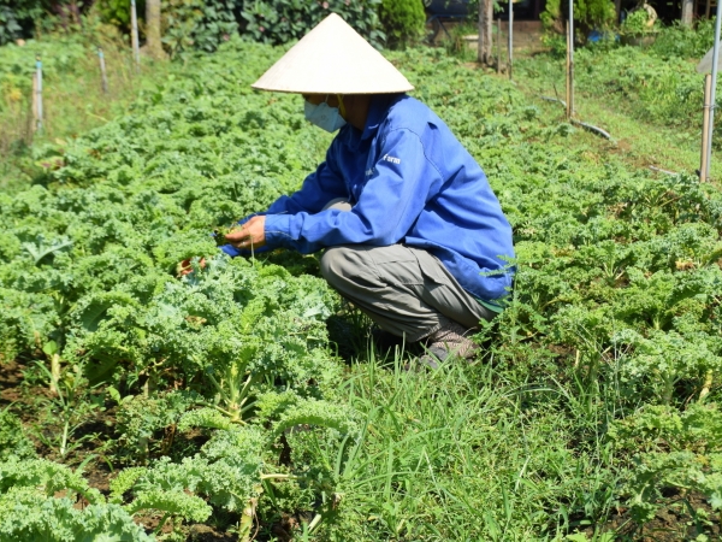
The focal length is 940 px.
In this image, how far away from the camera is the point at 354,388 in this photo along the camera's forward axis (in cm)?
415

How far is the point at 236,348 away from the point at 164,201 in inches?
96.6

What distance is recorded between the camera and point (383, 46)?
2025cm

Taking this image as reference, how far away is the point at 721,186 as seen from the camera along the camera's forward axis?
314 inches

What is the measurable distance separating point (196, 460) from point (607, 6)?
18815 mm

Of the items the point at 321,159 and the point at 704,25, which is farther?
the point at 704,25

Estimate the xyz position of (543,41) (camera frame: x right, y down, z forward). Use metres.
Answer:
(3.81, -4.80, 19.72)

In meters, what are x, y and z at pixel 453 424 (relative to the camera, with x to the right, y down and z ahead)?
(0.37, 0.62, 3.80)

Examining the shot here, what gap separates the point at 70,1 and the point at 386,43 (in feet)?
22.8

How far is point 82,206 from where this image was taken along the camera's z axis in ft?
19.1

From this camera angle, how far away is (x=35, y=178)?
735 cm

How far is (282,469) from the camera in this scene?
3345 mm

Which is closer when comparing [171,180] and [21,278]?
[21,278]

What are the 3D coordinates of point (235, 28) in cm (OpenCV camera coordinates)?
(-232, -447, 1719)

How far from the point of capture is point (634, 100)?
12989 mm

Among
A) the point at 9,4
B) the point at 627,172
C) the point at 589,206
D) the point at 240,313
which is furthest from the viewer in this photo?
the point at 9,4

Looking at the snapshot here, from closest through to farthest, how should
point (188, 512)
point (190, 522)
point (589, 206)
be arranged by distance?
point (188, 512), point (190, 522), point (589, 206)

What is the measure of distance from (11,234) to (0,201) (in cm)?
103

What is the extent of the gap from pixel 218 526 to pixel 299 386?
65cm

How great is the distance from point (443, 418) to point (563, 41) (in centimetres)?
1652

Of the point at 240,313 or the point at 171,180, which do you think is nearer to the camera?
the point at 240,313

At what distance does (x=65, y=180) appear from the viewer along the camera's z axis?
697cm

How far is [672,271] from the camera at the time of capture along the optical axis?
512cm
